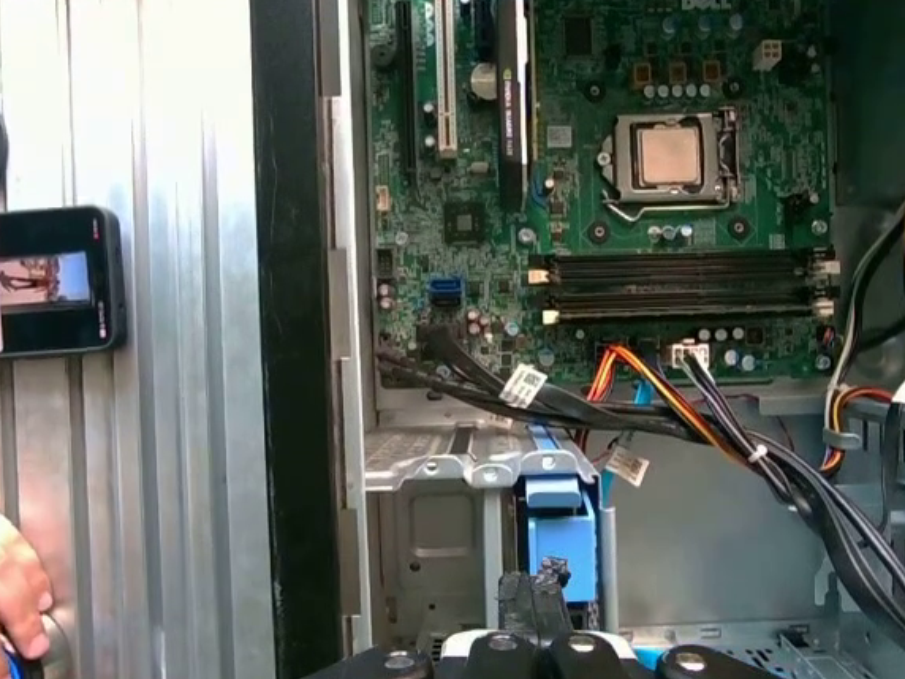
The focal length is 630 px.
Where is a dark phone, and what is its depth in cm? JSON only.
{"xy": [54, 260], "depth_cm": 33.6}
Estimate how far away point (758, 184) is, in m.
0.33
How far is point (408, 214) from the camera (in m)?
0.33
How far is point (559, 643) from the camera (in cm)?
11.6
